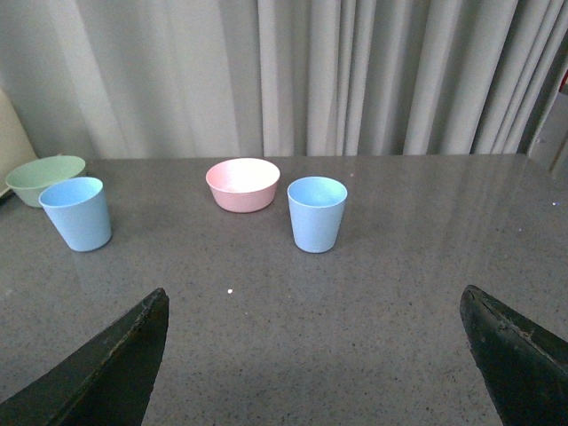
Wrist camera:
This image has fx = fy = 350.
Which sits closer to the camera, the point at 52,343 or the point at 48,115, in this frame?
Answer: the point at 52,343
